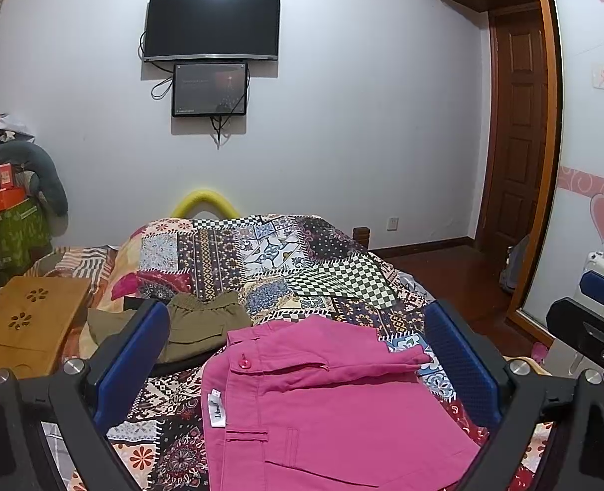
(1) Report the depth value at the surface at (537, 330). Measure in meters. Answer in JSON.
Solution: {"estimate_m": 1.1}
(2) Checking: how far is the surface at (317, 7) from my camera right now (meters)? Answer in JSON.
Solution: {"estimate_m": 1.4}
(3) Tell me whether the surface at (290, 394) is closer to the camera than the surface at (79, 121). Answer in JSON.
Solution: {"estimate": true}
